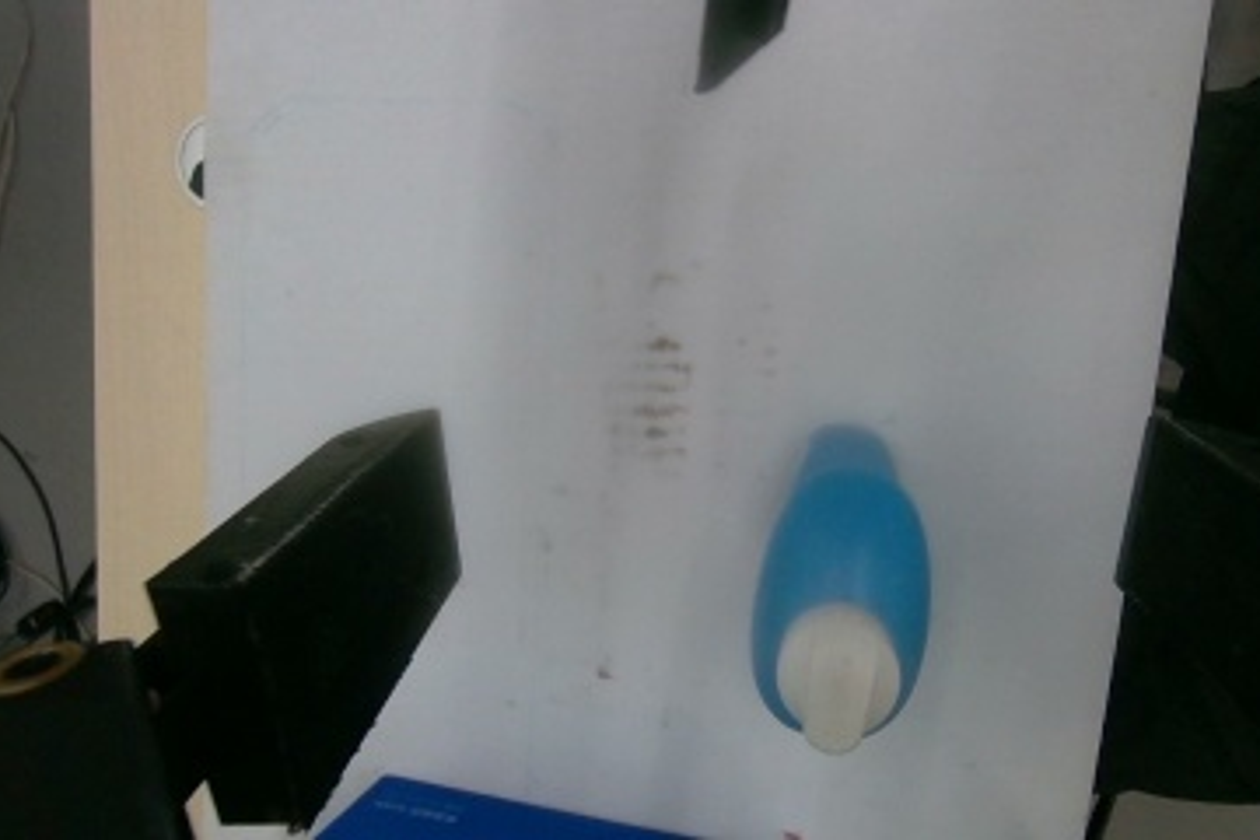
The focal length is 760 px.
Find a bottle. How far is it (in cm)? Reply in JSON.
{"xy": [845, 586], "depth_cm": 21.4}
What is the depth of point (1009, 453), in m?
0.370
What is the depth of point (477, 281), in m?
0.400
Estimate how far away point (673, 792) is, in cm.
41.4
